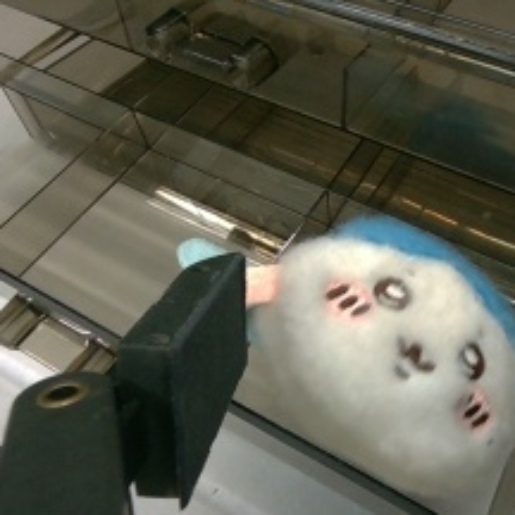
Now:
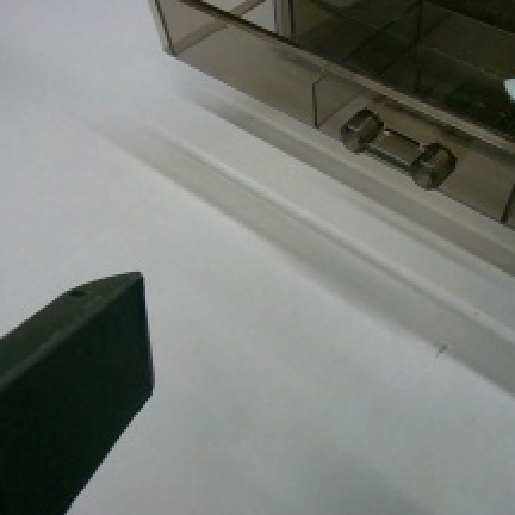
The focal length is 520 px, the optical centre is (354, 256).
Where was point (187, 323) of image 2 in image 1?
out of view
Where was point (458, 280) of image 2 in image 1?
hidden
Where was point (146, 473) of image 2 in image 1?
out of view
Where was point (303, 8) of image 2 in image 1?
[36, 105]
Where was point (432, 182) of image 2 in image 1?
hidden
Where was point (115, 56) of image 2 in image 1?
out of view
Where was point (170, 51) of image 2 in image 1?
out of view
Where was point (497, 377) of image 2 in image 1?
out of view
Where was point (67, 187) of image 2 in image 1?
out of view
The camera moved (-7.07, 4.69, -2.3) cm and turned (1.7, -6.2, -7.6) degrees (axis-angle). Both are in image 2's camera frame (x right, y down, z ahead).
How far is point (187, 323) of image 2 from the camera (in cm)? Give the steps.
Same point in image 1: out of view, so can't triangulate
Estimated depth ~ 16.6 cm
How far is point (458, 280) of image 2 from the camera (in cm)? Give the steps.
Same point in image 1: hidden, so can't triangulate
Estimated depth ~ 18.2 cm
